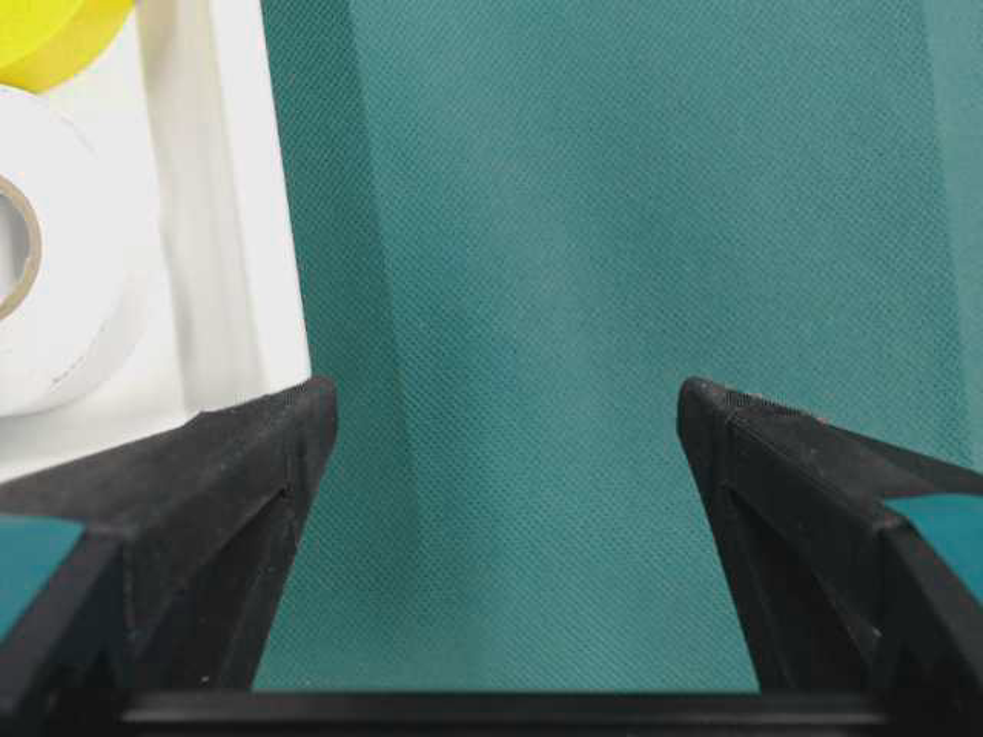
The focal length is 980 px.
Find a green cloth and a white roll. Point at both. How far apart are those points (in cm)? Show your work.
Green cloth: at (569, 206), depth ≈ 22.2 cm
White roll: at (72, 315), depth ≈ 21.2 cm
Difference in the image plane ≈ 11.2 cm
Depth difference = 22.2 - 21.2 = 1.0 cm
Straight-line distance = √(difference in the image plane² + depth difference²) = √(11.2² + 1.0²) = 11.2 cm
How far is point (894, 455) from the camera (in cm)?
11.6
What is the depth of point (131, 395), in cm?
22.9
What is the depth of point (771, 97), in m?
0.219
